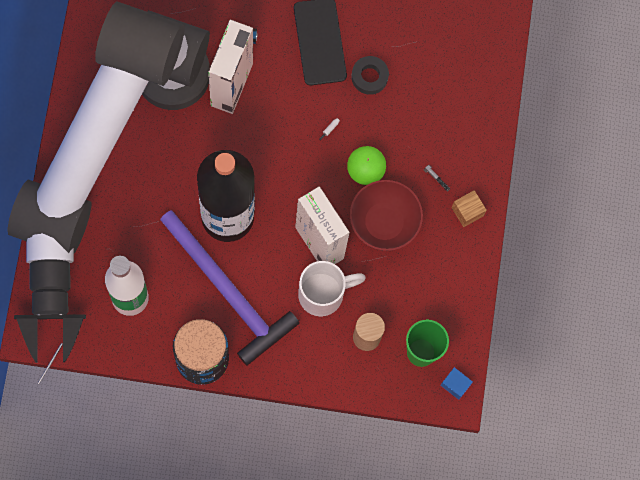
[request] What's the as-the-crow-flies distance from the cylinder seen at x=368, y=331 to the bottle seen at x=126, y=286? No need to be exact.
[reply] 0.4 m
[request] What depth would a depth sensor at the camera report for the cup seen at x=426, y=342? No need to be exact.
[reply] 2.8 m
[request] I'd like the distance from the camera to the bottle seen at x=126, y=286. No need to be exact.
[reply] 2.7 m
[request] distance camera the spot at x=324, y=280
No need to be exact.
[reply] 2.9 m
